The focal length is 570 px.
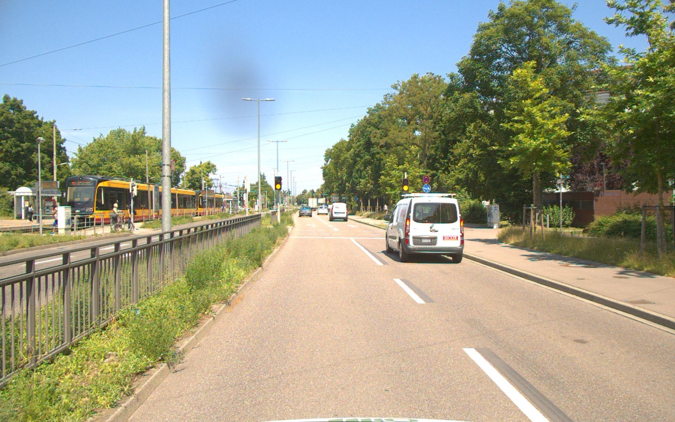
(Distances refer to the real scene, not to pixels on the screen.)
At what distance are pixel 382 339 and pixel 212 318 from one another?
2.17m

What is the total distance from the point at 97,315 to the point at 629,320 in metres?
6.72

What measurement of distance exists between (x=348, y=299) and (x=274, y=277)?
3.06 m

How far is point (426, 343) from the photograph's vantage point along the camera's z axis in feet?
21.0

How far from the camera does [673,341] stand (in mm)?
6587

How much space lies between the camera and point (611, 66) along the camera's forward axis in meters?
13.3

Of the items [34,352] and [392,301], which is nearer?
[34,352]

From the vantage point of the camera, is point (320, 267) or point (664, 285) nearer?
point (664, 285)

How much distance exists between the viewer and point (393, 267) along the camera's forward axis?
14.3 meters

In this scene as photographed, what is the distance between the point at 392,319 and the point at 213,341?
8.31ft

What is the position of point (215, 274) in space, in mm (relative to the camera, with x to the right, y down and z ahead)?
(-2037, 1028, 9091)

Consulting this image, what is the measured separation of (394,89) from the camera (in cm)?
6293

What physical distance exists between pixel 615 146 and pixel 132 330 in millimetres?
11811

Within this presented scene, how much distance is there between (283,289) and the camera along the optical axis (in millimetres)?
10359

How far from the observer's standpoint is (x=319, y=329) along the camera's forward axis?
708 centimetres

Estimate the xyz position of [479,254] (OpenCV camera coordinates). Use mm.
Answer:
(4111, 1339, 17126)

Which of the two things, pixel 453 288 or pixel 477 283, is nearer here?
pixel 453 288

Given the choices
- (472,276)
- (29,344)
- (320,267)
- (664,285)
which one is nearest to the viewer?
(29,344)

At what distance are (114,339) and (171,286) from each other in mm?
2861

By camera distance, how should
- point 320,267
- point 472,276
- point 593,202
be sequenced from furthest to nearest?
point 593,202
point 320,267
point 472,276

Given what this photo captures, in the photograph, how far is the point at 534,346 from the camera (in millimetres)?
6311

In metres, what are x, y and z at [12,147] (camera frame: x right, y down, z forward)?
(-43.07, -7.52, 74.08)

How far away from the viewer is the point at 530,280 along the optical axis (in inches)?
479
